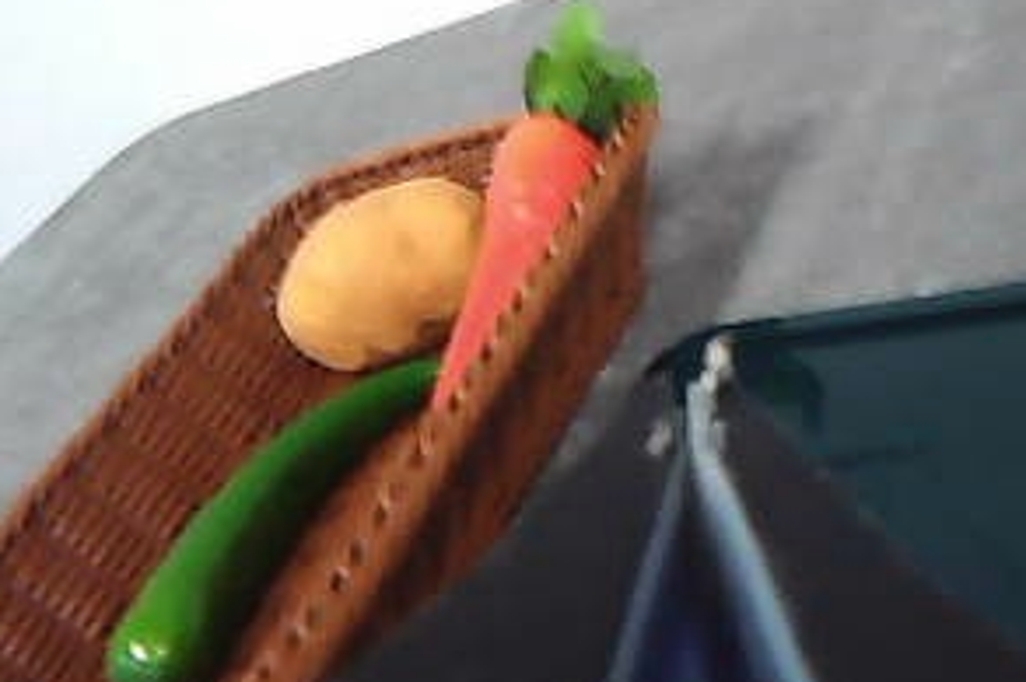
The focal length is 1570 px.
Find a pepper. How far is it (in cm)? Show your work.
Position in the image: (183, 624)
Edge pixels: (219, 493), (289, 546)
Apparent size = √((289 − 219)² + (546 − 493)²) = 88 px
Actual size ≈ 2.9 cm
Depth = focal length × actual size / apparent size = 1570 × 2.9 / 88 = 51.7 cm
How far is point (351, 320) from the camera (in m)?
0.580
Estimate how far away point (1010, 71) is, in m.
0.587
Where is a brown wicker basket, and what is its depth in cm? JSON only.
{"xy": [5, 645], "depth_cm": 50.9}
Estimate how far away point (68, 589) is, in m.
0.528
